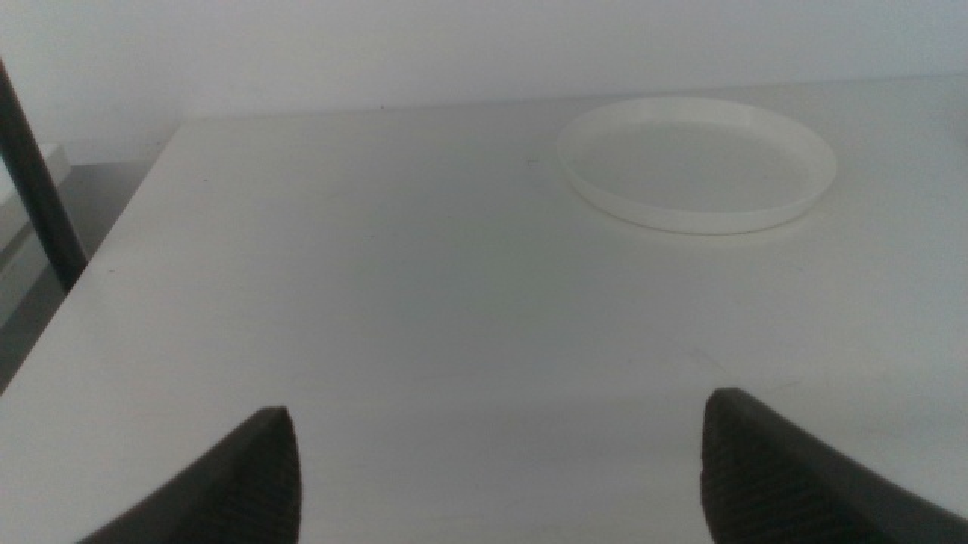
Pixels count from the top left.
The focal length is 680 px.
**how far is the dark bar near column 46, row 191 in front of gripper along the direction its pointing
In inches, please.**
Around 11.1 in.

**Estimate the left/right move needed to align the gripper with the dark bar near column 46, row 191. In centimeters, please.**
Left by 25.2 cm.

